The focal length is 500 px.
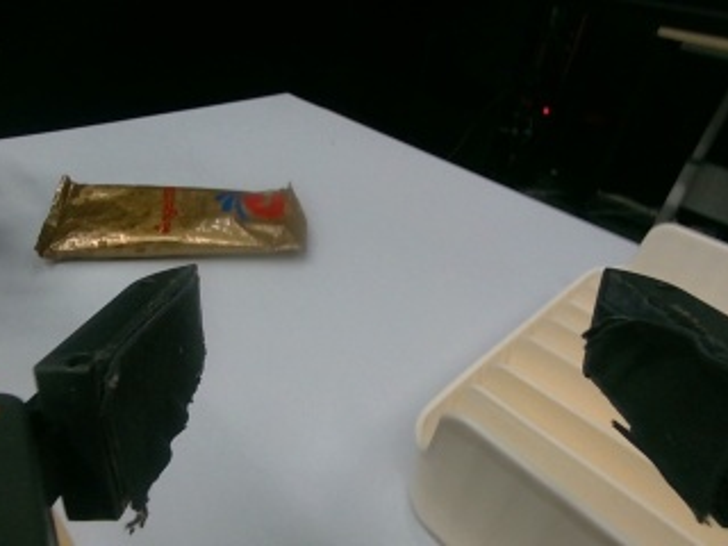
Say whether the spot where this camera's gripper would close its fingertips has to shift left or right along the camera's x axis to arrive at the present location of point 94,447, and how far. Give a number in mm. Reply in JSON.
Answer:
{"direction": "left", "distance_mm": 41}

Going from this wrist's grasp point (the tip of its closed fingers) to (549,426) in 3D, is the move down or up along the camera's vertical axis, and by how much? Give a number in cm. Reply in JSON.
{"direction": "down", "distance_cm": 6.0}

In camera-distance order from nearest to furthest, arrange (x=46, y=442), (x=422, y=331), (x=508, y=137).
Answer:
1. (x=46, y=442)
2. (x=422, y=331)
3. (x=508, y=137)

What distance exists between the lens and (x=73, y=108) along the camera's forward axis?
35.22 inches

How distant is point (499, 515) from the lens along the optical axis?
0.179m

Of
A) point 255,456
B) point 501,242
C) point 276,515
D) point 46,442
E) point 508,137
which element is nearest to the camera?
point 46,442

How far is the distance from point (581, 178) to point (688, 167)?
0.506 meters

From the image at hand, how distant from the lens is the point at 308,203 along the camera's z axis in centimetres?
47.0

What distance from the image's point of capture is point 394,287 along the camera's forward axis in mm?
379

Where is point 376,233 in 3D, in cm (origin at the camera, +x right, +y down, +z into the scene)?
(1.1, -3.5, 44.2)

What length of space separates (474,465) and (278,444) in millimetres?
114

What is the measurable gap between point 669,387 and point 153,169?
500mm

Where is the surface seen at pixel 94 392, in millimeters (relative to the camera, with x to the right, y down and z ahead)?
(-35, 16, 63)

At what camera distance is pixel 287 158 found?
55.0 centimetres

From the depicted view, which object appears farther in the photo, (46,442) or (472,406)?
(472,406)

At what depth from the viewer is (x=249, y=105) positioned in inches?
26.79

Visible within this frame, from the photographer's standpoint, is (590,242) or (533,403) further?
(590,242)

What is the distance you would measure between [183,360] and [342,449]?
18.5 cm

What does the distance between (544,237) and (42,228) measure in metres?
0.427

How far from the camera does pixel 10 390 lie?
0.837ft

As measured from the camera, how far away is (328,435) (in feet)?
0.857

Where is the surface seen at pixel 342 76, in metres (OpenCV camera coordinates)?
(-0.063, -0.562, 1.408)

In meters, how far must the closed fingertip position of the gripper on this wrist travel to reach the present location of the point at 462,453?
0.095

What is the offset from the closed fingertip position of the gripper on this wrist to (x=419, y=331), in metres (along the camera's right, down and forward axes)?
(0.033, 0.033, 0.229)

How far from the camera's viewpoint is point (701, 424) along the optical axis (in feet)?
0.225

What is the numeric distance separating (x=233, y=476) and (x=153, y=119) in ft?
1.640

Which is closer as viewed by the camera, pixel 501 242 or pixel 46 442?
pixel 46 442
